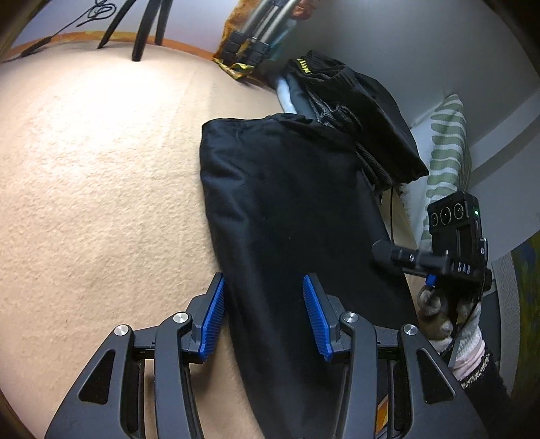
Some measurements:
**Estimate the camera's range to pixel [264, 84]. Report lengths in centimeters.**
Pixel [264, 84] appears at a camera distance of 30.3 centimetres.

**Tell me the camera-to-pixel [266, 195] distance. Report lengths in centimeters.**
The camera is separated from pixel [266, 195] by 14.5 centimetres.

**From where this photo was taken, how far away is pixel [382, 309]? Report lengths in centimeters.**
The distance between the lens and pixel [382, 309] is 15.9 centimetres.

